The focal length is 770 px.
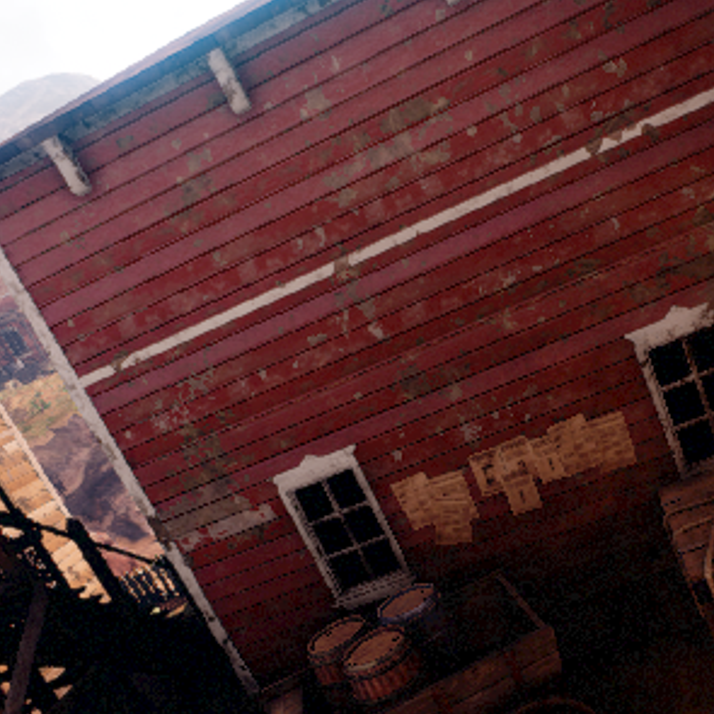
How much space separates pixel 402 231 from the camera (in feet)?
25.2

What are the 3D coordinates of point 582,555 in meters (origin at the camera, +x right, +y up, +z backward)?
(2.41, -2.12, -7.80)

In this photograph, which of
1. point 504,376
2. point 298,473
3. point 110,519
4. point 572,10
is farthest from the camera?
point 110,519

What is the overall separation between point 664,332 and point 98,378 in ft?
19.0

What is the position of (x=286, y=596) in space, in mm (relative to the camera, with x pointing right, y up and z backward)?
(-776, -2747, -8715)

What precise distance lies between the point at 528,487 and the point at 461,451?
0.80 meters

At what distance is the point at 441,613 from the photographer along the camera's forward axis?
270 inches

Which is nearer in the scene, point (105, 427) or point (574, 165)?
point (574, 165)

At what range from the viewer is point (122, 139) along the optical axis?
8.20 metres

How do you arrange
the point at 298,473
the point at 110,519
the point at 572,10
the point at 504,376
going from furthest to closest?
1. the point at 110,519
2. the point at 298,473
3. the point at 504,376
4. the point at 572,10

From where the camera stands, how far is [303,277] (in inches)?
315

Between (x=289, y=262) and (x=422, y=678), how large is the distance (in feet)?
13.6

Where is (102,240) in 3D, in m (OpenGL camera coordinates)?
(-2.39, 1.03, -8.43)

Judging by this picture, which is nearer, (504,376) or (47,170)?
(504,376)

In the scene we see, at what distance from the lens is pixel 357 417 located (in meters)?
8.12

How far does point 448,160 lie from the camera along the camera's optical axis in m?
7.48

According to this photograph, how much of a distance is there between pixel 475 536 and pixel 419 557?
26.5 inches

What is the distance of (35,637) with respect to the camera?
9080 millimetres

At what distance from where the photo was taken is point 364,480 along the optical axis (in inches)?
322

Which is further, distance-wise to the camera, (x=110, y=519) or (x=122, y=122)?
(x=110, y=519)

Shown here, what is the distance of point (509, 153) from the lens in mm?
7340

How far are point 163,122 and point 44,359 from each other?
41.1 meters

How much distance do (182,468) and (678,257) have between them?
5533 mm
